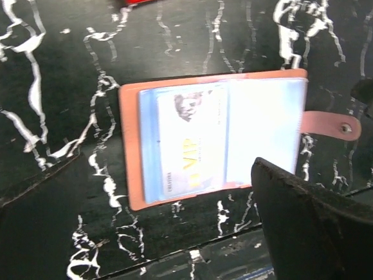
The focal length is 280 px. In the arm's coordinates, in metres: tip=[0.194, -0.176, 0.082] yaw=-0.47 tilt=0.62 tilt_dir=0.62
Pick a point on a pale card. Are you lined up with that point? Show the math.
Pale card: pixel (190, 142)
Where the gripper would land if it went straight down: (142, 126)
Gap right in the picture ≈ 0.037 m
Gap up in the picture ≈ -0.016 m
Picture right, in the arm's axes = (cos(yaw), sin(yaw)) = (cos(-0.47), sin(-0.47)) = (0.892, -0.453)
Picture up, in the arm's axes = (-sin(yaw), cos(yaw)) = (0.453, 0.892)
Move = gap right × picture right + gap up × picture up = 0.037 × (0.892, -0.453) + (-0.016) × (0.453, 0.892) = (0.026, -0.031) m
Target = tip + move = (0.194, -0.176) + (0.026, -0.031) = (0.220, -0.207) m
Length of the move = √(0.026² + (-0.031)²) = 0.040 m
Lined up (within 0.02 m)? 0.040 ≥ 0.02, so no
